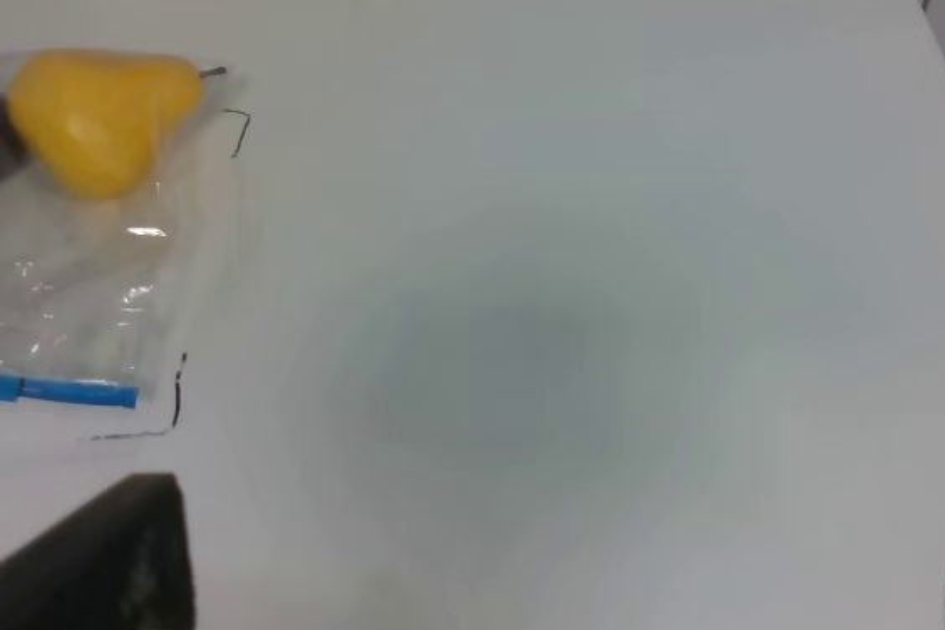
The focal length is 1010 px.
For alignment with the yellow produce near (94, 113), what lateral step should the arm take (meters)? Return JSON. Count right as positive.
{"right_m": -0.213}

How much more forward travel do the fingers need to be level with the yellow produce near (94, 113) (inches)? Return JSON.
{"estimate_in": 15.2}

